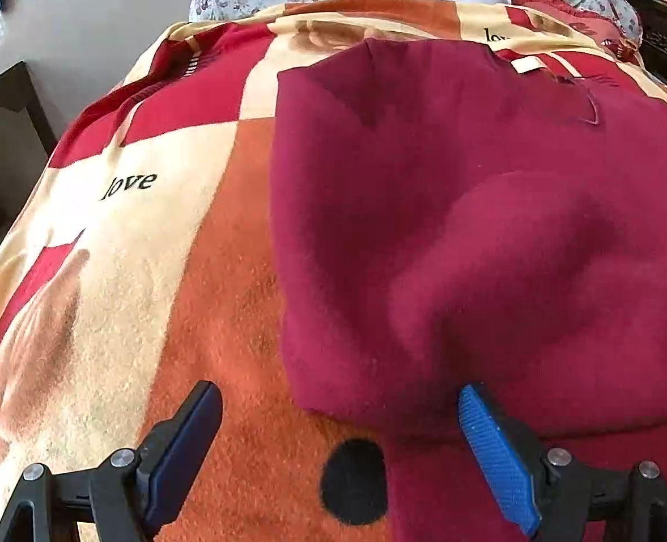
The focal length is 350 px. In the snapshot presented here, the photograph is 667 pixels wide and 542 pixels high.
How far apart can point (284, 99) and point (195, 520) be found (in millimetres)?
192

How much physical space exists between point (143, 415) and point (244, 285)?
0.08 metres

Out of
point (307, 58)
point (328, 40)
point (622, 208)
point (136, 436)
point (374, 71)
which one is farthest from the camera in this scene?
point (328, 40)

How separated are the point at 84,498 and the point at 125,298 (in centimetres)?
11.7

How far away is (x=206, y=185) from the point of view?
20.0 centimetres

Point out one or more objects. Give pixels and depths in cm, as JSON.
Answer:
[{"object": "patterned blanket", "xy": [128, 271], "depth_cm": 16.1}]

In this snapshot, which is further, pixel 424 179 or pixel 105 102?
pixel 105 102

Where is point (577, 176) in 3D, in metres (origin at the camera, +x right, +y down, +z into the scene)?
(0.149, -0.060, 0.170)

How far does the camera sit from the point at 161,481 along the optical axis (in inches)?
2.48

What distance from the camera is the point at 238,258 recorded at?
0.17 meters

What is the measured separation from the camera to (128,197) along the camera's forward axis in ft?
0.66

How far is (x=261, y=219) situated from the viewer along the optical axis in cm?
18.5

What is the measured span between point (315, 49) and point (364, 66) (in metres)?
0.13

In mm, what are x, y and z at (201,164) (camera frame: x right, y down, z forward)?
(-88, -72, 214)

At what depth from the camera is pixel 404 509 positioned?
0.312 ft

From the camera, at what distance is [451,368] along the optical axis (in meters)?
0.11

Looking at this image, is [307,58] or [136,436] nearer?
[136,436]

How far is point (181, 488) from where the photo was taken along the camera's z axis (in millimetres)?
72
